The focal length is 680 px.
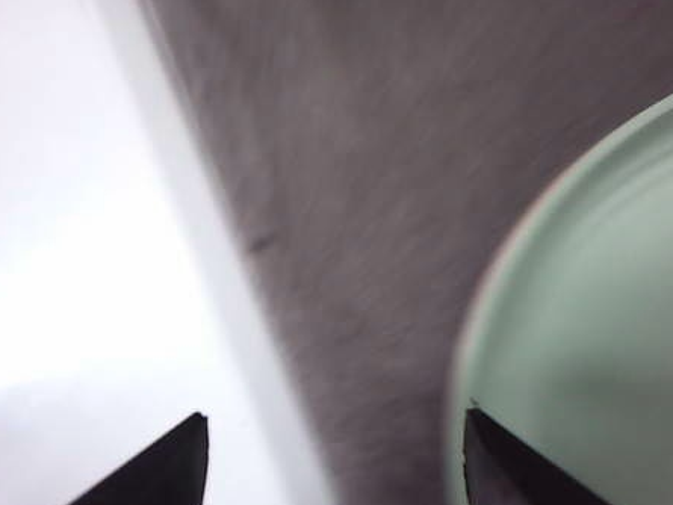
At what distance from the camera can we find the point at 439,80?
0.226 m

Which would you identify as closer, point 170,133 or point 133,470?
point 133,470

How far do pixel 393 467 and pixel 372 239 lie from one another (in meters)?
0.075

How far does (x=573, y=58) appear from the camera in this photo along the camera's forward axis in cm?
22.2

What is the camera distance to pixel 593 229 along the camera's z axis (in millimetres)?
217

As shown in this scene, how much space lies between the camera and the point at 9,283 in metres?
0.232

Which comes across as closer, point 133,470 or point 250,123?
point 133,470

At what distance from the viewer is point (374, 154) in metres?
0.227

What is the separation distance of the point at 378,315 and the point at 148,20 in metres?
0.126

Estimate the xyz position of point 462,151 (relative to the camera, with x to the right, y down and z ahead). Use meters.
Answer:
(0.041, -0.033, 0.224)

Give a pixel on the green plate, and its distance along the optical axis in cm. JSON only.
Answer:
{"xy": [655, 365], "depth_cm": 21.2}

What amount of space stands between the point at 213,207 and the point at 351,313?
58 millimetres

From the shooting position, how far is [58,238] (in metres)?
0.232

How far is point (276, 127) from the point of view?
0.229 meters

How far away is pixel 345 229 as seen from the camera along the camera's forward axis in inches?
8.91

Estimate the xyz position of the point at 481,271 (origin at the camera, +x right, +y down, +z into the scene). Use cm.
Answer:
(4.7, 0.6, 22.1)

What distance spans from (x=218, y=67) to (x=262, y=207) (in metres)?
0.050
